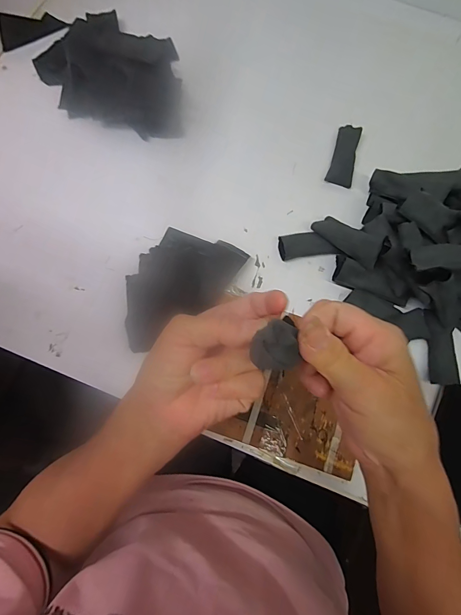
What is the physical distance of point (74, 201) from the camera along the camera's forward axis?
50.9 cm

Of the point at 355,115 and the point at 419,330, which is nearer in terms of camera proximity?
the point at 419,330

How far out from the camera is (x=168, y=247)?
492 millimetres

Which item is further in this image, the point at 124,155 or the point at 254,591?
the point at 124,155

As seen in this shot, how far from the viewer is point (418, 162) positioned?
596mm

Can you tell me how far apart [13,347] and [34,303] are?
0.064 metres

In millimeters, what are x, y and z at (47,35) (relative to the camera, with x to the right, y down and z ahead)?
(-334, -496, 609)

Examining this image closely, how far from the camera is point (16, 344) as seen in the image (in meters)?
0.448

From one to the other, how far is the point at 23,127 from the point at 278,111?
1.431 ft

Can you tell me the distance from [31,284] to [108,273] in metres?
0.108

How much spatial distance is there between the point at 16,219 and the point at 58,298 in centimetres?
14.7

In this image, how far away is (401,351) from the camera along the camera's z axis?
0.193 meters

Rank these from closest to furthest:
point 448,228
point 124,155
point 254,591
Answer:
1. point 254,591
2. point 448,228
3. point 124,155

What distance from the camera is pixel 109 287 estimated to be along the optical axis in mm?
473

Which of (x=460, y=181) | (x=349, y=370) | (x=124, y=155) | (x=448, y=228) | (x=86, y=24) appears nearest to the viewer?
(x=349, y=370)

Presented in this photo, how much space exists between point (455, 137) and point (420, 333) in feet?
1.327

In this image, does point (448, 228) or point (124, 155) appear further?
point (124, 155)

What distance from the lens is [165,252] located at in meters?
0.489

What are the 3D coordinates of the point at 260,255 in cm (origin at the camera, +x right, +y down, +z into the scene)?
(4.4, -7.6, 49.3)

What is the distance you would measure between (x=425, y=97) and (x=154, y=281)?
62.6cm

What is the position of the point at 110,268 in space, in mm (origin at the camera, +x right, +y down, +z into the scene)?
(-173, -56, 480)

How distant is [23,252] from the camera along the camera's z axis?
1.585 feet

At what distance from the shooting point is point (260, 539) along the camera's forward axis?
0.340 m
